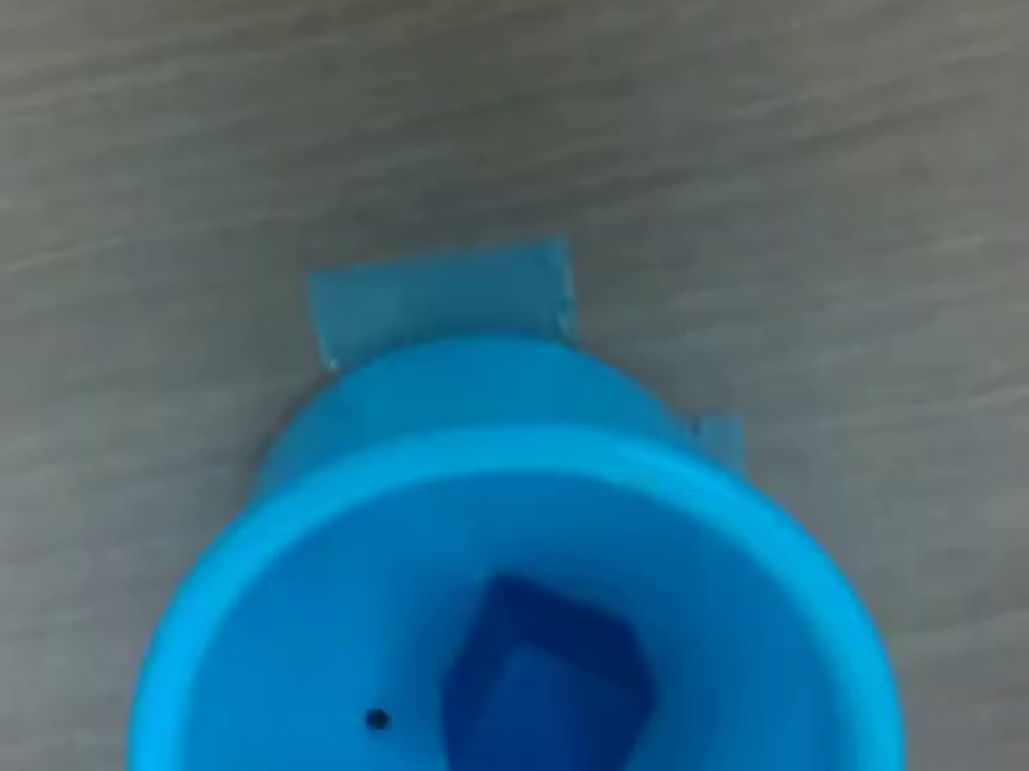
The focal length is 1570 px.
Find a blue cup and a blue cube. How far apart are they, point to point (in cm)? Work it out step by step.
Blue cup: pixel (460, 465), depth: about 19.5 cm
Blue cube: pixel (550, 692), depth: about 24.8 cm
Gap in the image plane: about 4.5 cm
Depth gap = 24.8 - 19.5 = 5.3 cm
Straight-line distance = sqrt(gap in the image plane^2 + depth gap^2) = sqrt(4.5^2 + 5.3^2) = 7.0 cm
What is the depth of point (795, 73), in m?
0.252
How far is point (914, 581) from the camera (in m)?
0.275
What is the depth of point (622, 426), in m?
0.201
